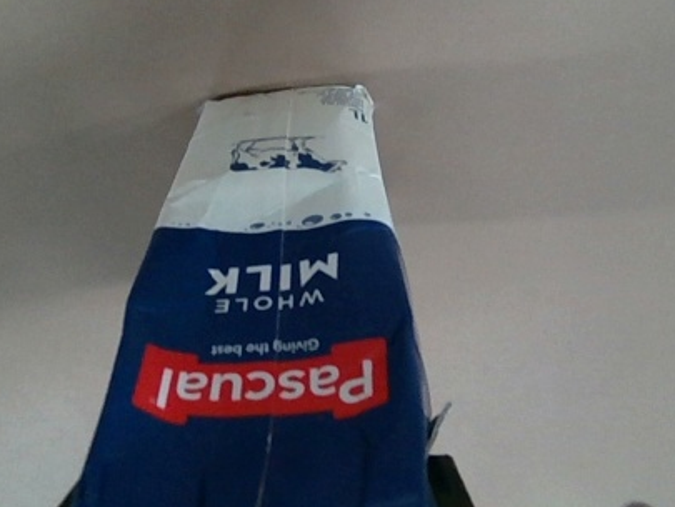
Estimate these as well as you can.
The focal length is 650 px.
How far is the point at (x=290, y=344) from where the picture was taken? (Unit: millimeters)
I'd estimate 148 mm.

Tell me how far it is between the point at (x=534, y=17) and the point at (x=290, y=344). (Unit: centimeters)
~18.2 cm

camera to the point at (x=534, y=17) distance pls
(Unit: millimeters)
The point at (x=534, y=17) sits about 257 mm away.

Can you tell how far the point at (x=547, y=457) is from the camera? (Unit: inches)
The depth is 17.7 in.

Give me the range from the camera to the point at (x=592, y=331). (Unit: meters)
I'd estimate 0.371 m.

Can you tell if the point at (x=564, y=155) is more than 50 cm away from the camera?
No.

